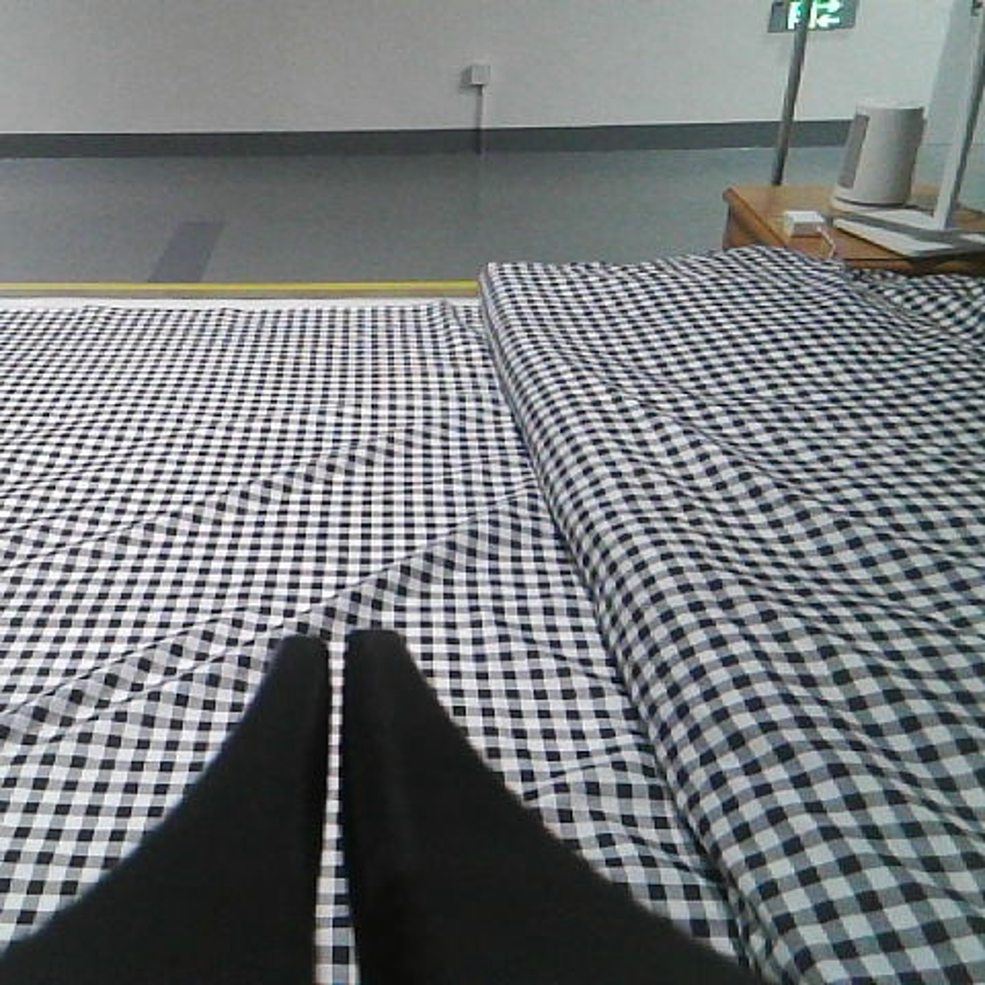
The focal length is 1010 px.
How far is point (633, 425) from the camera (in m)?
0.98
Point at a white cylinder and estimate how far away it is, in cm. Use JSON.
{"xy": [879, 165], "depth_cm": 182.9}
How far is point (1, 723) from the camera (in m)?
0.73
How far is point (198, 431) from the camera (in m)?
1.17
